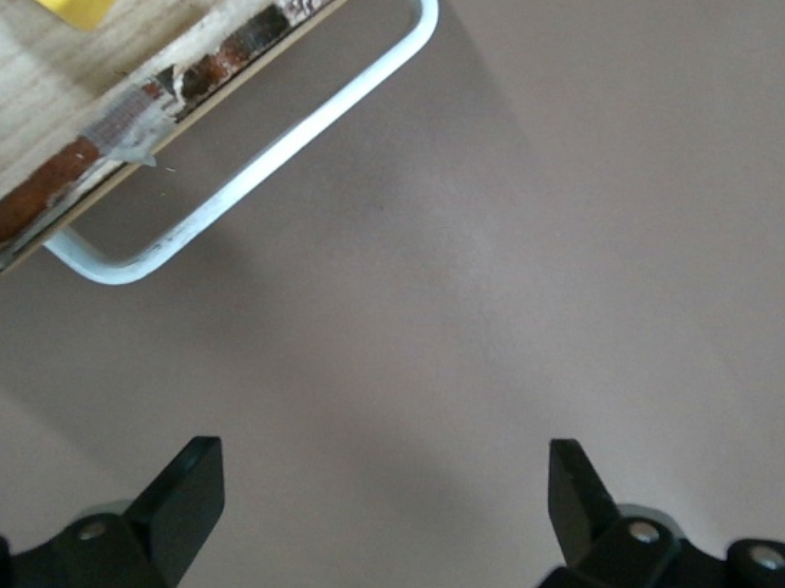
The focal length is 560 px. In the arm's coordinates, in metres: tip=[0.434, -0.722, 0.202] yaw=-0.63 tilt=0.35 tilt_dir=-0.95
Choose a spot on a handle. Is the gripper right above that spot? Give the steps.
Handle: at (68, 245)
Where the gripper would land: (297, 303)
Gap right in the image ≈ -0.093 m
Gap up in the image ≈ 0.062 m
Image right, in the arm's axes = (cos(yaw), sin(yaw)) = (cos(-0.63), sin(-0.63)) = (0.808, -0.589)
Image up, in the arm's axes = (-sin(yaw), cos(yaw)) = (0.589, 0.808)
Move = gap right × image right + gap up × image up = -0.093 × (0.808, -0.589) + 0.062 × (0.589, 0.808) = (-0.039, 0.105) m
Goal = tip + move = (0.434, -0.722) + (-0.039, 0.105) = (0.395, -0.617) m
Length of the move = √((-0.039)² + 0.105²) = 0.112 m
Lined up (within 0.02 m)? 0.112 ≥ 0.02, so no
